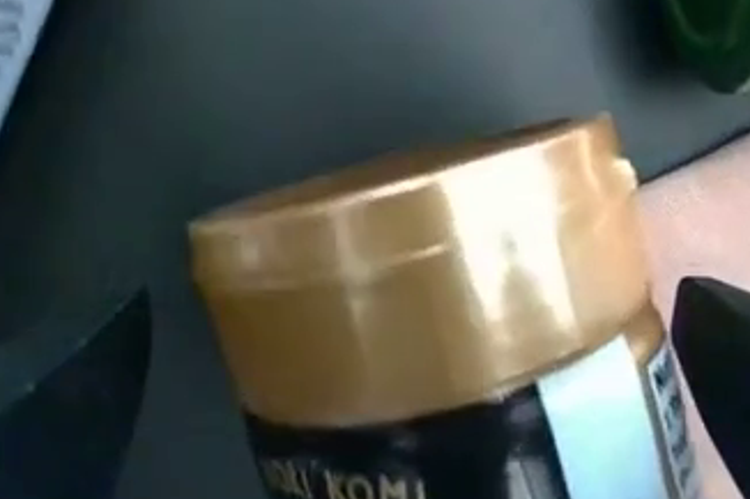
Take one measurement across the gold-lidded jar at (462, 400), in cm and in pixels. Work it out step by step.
True size ≈ 5.3 cm
Endpoints: (251, 446), (674, 355)
Apparent size = √((674 - 251)² + (446 - 355)²) = 433 px
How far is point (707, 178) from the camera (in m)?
0.13
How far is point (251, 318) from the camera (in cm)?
8.7
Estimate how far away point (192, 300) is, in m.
0.15
